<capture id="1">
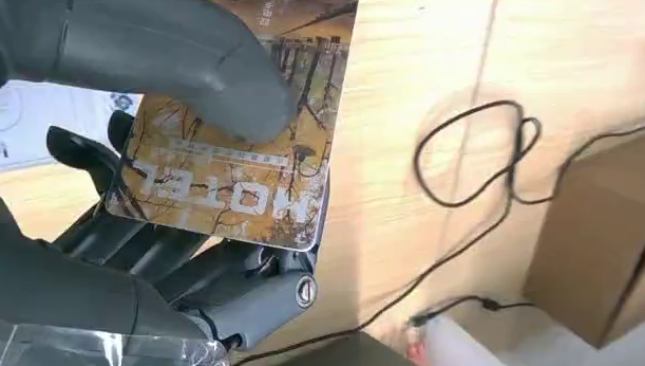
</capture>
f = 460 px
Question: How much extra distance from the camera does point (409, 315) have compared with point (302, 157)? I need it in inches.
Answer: 18.7 inches

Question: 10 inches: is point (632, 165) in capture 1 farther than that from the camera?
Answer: yes

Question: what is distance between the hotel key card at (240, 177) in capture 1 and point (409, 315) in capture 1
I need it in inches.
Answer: 20.5 inches

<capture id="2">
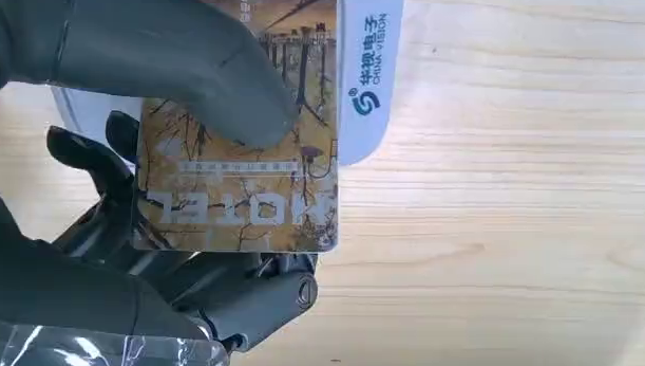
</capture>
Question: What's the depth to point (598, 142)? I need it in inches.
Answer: 9.0 inches

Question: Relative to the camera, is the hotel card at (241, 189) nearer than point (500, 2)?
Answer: yes

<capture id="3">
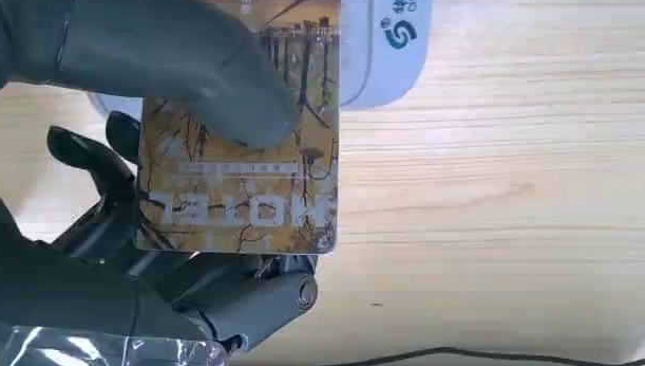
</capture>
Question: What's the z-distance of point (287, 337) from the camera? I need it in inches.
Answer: 14.8 inches

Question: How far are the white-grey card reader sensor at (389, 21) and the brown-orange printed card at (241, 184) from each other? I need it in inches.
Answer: 4.2 inches

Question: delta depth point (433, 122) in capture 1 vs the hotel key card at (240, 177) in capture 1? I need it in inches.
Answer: 13.7 inches

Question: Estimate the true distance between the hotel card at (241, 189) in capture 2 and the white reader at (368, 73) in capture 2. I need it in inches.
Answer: 4.3 inches

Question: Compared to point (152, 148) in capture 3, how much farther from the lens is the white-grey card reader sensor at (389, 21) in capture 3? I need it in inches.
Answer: 2.7 inches

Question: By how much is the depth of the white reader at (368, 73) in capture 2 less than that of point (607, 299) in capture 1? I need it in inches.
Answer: 16.5 inches

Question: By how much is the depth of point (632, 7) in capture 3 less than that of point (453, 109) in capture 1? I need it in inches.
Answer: 11.4 inches

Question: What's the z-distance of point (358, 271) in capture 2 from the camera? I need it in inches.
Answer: 10.9 inches

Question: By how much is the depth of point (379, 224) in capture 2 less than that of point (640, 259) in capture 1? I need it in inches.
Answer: 13.3 inches

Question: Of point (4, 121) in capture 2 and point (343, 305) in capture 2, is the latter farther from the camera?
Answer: yes

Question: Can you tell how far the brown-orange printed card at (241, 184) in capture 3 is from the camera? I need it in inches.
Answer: 4.7 inches

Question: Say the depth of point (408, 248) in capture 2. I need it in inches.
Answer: 10.5 inches

